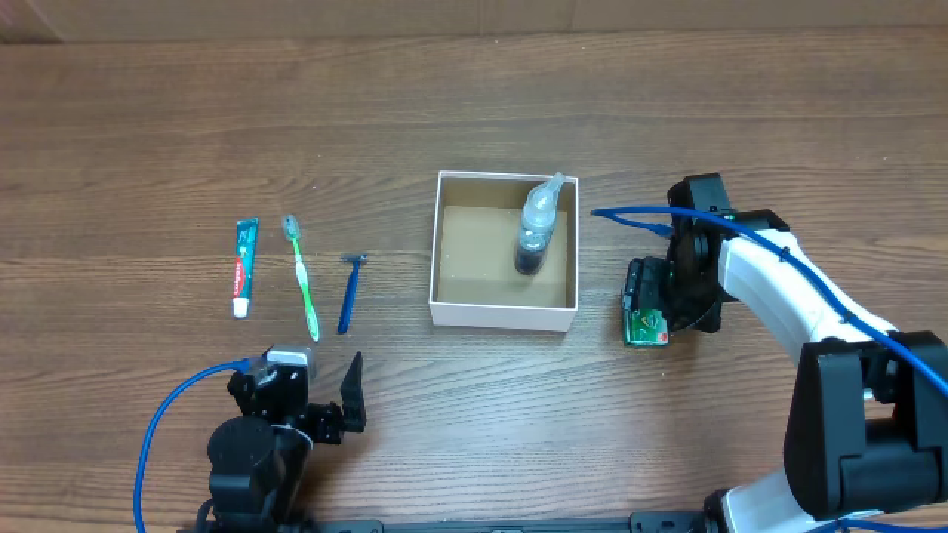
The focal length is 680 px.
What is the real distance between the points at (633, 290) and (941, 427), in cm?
40.6
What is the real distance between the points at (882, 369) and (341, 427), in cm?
51.2
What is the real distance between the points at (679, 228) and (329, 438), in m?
0.447
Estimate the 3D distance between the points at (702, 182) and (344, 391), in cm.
44.3
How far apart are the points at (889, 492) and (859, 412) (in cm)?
6.0
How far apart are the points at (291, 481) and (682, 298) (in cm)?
46.6
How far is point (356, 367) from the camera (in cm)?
75.2
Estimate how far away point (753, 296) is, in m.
0.592
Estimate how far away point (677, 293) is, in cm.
77.5
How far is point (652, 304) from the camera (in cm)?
80.9
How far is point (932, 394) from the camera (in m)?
0.453
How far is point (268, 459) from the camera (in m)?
0.592
